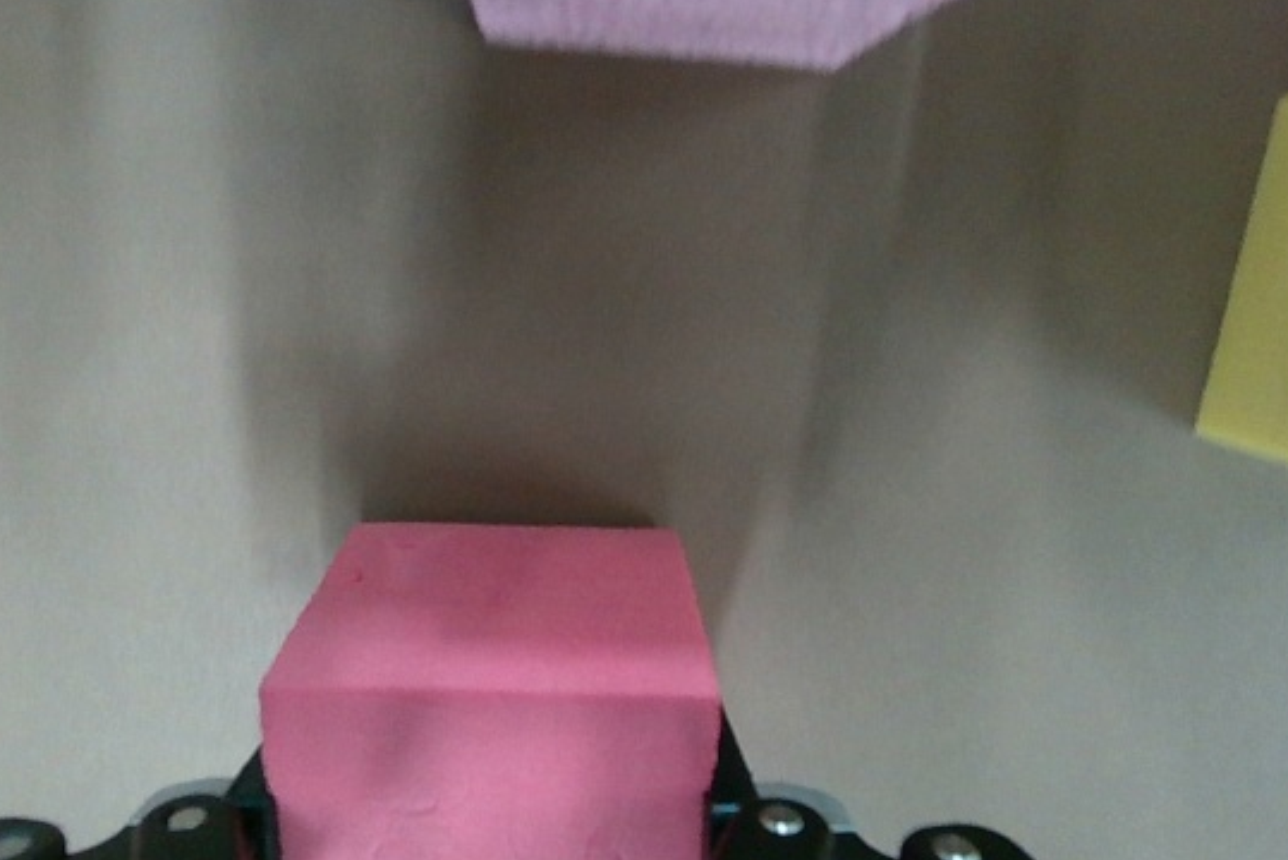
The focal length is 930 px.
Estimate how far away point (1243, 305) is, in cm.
16.2
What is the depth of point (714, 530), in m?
0.175
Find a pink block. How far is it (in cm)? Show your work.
Position in the image: (491, 698)
Edges: (264, 752), (714, 752)
Size in pixels = 714 - 264 = 450 px
Physical size ≈ 5.7 cm
Depth = focal length * physical size / size in pixels = 930 * 5.7 / 450 = 11.8 cm
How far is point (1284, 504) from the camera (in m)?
0.173
